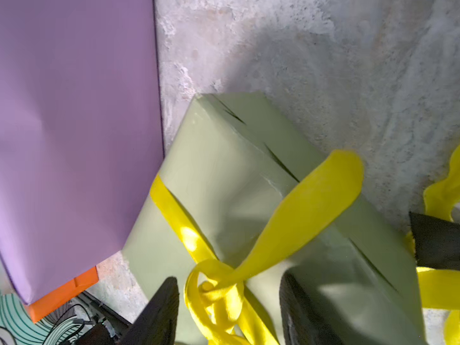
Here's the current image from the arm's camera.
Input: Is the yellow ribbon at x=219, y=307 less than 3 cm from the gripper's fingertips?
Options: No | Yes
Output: Yes
